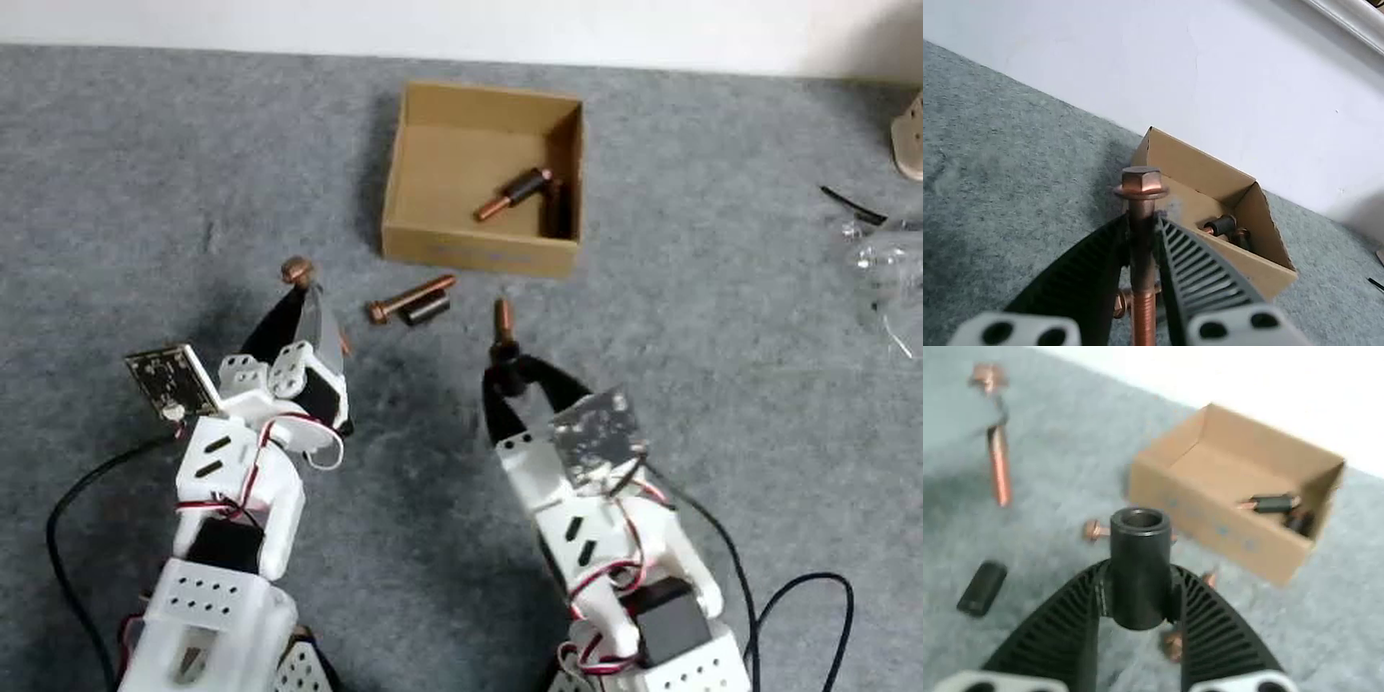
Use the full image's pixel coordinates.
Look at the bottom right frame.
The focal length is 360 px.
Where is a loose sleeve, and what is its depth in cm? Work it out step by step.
Location: (982, 586)
Opposite edges: (968, 614), (998, 562)
Span in the image = sqrt((998 - 968)^2 + (614 - 562)^2) = 60 px
Actual span ≈ 3.7 cm
Distance from the camera = focal length * actual span / span in the image = 360 * 3.7 / 60 = 22.2 cm
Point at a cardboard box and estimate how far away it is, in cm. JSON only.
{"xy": [1215, 522], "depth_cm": 27.6}
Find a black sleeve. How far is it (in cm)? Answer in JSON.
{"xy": [1137, 566], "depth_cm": 10.7}
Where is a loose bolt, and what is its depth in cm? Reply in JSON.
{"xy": [1092, 530], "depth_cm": 27.9}
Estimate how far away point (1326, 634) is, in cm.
25.5
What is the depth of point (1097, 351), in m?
0.522
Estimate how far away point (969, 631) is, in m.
0.219
